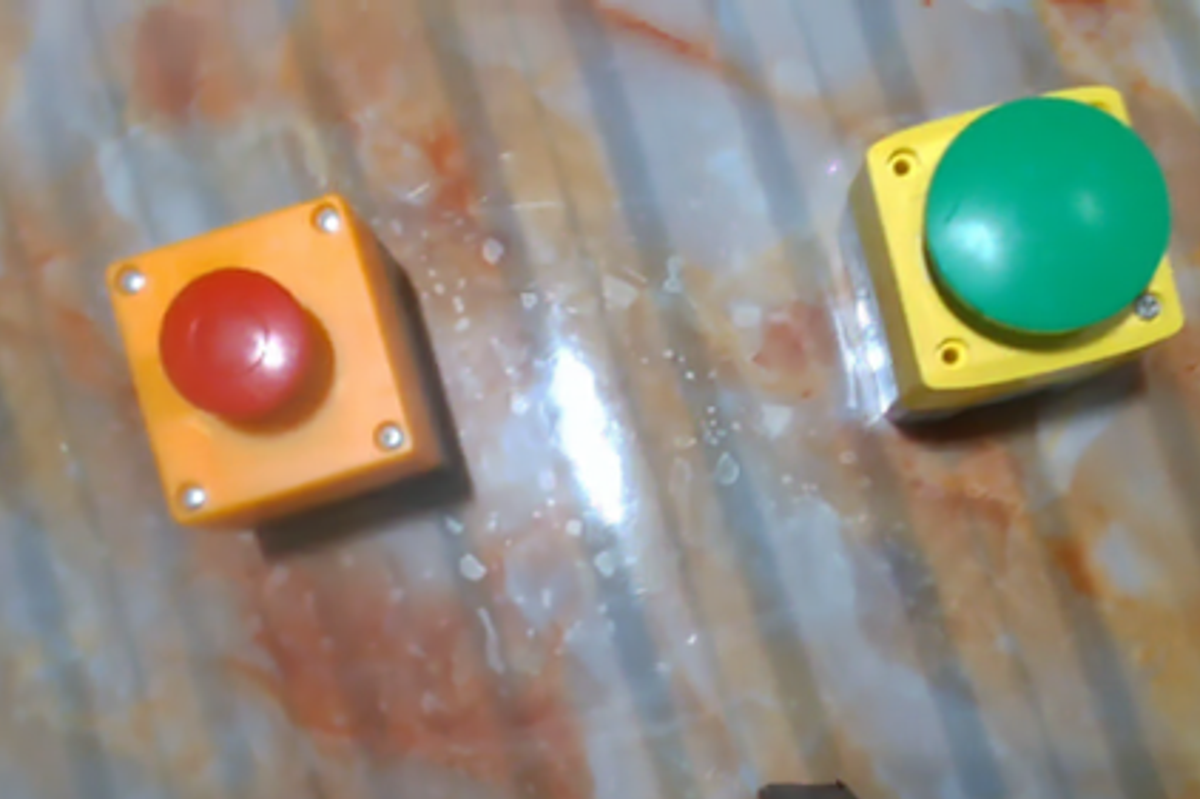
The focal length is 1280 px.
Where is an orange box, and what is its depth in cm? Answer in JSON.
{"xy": [254, 467], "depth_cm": 35.9}
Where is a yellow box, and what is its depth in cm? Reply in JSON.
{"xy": [962, 365], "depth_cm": 34.5}
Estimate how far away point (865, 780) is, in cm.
40.3
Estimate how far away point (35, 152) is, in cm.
44.0
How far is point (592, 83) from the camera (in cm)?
42.6
